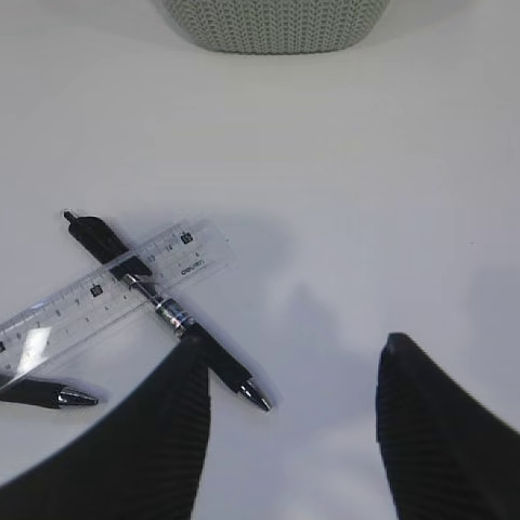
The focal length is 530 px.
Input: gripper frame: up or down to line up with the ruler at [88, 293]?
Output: You'd move down.
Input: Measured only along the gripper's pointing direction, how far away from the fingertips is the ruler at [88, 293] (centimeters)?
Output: 13.0 cm.
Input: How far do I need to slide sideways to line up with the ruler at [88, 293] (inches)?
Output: Roughly 3.8 in to the left.
